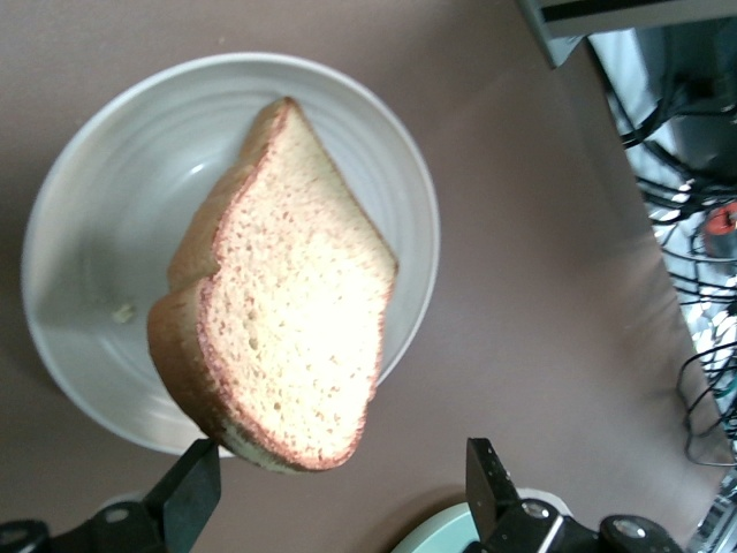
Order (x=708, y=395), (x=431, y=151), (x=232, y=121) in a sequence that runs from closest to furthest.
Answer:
(x=232, y=121)
(x=431, y=151)
(x=708, y=395)

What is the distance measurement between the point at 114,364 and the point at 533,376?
13.84 inches

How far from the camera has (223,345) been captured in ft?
0.468

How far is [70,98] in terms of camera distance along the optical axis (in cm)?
17.4

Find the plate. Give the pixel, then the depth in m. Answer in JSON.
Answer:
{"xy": [93, 230], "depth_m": 0.182}

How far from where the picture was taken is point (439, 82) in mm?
262

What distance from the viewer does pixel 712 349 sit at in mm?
650

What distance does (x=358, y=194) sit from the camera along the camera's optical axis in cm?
24.3

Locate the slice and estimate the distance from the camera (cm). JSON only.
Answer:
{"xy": [289, 347], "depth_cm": 16.9}

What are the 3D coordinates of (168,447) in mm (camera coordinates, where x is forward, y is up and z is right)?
(215, -81, -99)

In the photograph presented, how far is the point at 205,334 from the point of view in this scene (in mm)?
138

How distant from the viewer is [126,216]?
7.42 inches

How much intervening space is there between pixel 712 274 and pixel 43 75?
27.26 inches

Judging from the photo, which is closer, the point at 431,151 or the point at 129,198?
the point at 129,198

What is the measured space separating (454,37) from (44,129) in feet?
0.696

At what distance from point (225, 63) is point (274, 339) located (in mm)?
112

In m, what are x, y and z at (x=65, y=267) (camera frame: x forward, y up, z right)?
(0.177, 0.005, -0.123)

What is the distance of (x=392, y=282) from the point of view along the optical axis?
23.2cm

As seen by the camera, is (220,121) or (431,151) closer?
(220,121)
